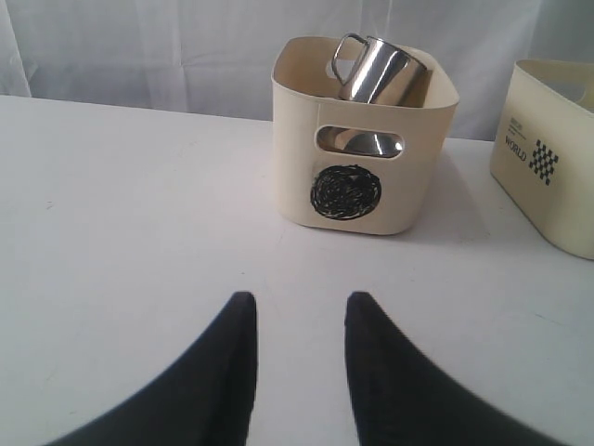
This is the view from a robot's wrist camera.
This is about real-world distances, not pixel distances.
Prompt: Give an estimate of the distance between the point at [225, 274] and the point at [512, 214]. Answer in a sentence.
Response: Between the point at [225, 274] and the point at [512, 214], the distance is 35.0 centimetres.

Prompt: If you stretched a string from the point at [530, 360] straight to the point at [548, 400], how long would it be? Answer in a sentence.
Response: The real-world distance between the point at [530, 360] and the point at [548, 400] is approximately 3.5 centimetres.

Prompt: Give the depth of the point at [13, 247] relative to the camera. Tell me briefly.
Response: The scene depth at the point at [13, 247] is 40.9 centimetres.

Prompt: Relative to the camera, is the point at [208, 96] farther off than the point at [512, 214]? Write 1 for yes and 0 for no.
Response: 1

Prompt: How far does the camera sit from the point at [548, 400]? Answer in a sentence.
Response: From the viewpoint of this photo, the point at [548, 400] is 31.8 centimetres away.

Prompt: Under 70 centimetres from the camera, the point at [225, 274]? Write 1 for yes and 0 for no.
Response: 1

